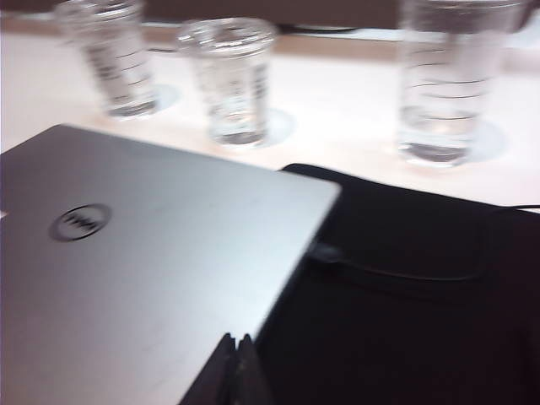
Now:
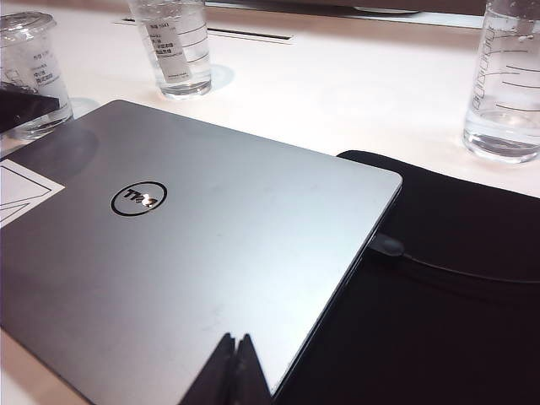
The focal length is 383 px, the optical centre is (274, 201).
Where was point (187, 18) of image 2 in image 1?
[127, 41]
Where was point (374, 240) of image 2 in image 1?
[314, 249]
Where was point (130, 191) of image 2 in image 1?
[72, 215]
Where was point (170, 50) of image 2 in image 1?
[111, 73]
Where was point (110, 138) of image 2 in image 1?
[50, 164]
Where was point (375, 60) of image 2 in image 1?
[317, 75]
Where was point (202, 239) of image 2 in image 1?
[145, 260]
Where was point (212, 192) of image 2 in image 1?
[156, 213]
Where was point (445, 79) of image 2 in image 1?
[382, 92]
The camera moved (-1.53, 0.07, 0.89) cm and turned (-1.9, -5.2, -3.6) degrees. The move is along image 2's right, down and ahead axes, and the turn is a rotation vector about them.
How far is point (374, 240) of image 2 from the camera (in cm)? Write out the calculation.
Match in image 1: (314, 249)
Lens distortion: small
Corrected for the turn = (314, 249) rotated by (1.9, 5.2, 3.6) degrees = (347, 240)
Shift in x = 347 - 374 = -27 px
Pixels from centre = 347 - 274 = 73 px
Depth = (focal length * move right - pixels from centre * move ahead) / shift = (383 * (-1.53) - 73 * 0.89) / (-27) = (-585.99 - 64.97) / (-27) = -650.96 / (-27) = 24.1 cm
